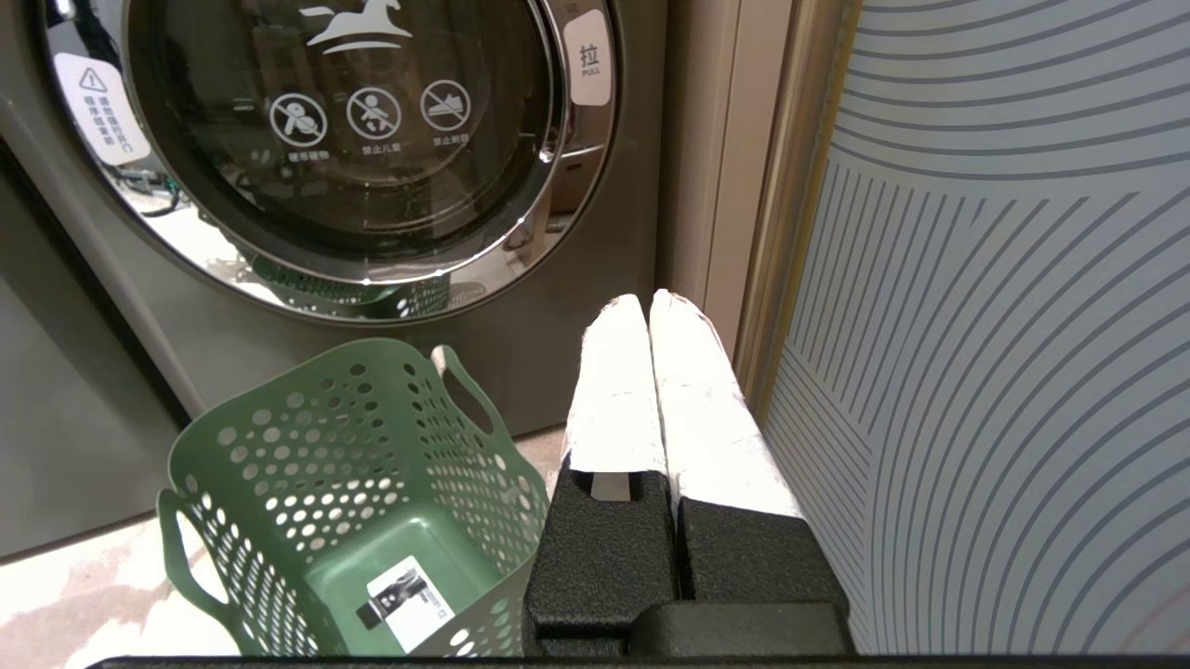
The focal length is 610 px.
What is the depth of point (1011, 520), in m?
0.321
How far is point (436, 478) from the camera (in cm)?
83.0
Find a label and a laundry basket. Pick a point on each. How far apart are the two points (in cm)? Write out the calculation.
Label: pixel (88, 77), depth ≈ 52.6 cm
Laundry basket: pixel (365, 505), depth ≈ 82.7 cm
Difference across the image ≈ 47.4 cm
Depth difference = 82.7 - 52.6 = 30.1 cm
Distance = sqrt(difference across the image^2 + depth difference^2) = sqrt(47.4^2 + 30.1^2) = 56.1 cm
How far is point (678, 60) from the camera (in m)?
0.705
